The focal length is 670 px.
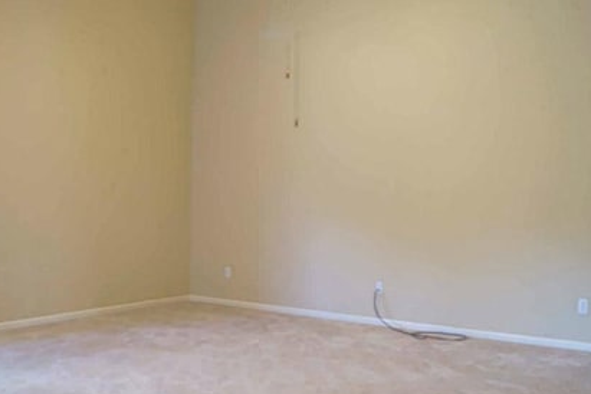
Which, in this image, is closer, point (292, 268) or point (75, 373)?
point (75, 373)

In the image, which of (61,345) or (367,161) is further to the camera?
(367,161)

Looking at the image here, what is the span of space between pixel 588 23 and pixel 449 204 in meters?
1.69

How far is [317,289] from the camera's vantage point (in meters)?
6.10

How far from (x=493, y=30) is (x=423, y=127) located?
36.6 inches

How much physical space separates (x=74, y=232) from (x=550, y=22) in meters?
4.21

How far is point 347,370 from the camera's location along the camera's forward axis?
421 cm

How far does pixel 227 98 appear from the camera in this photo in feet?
21.9

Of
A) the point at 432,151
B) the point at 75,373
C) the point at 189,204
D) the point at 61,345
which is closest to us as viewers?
the point at 75,373

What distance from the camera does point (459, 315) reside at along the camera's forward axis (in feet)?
17.9

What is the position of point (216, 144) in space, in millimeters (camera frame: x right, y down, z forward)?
(-809, -535, 6749)

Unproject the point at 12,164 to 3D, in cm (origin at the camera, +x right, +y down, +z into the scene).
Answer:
(-226, -26, 519)

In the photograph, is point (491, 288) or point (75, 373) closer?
point (75, 373)

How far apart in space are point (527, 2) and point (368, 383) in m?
3.19

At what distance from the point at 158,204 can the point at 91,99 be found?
4.11ft

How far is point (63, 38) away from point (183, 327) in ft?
8.69

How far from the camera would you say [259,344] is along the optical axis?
4876 millimetres

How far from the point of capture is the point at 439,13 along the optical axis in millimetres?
5558

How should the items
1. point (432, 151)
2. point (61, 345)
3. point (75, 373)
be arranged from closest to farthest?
1. point (75, 373)
2. point (61, 345)
3. point (432, 151)

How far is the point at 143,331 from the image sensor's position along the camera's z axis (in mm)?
5215

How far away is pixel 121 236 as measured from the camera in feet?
20.1

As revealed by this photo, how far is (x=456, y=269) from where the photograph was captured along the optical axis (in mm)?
5490

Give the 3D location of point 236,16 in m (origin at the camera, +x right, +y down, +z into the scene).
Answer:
(-0.59, -1.80, 6.61)
